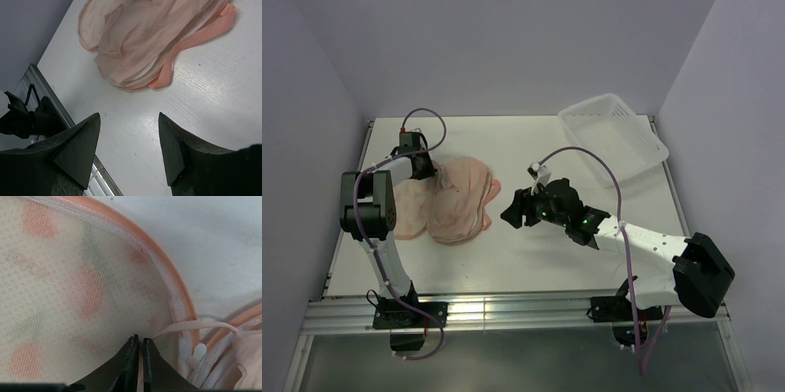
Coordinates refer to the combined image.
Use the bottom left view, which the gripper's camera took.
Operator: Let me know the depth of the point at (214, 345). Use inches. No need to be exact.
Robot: 6 in
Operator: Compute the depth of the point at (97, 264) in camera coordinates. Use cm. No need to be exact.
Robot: 14 cm
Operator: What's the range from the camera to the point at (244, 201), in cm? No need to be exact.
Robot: 15 cm
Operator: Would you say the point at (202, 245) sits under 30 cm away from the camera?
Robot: yes
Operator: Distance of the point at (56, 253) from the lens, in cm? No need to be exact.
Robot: 14 cm
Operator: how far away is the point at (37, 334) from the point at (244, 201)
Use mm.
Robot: 147 mm
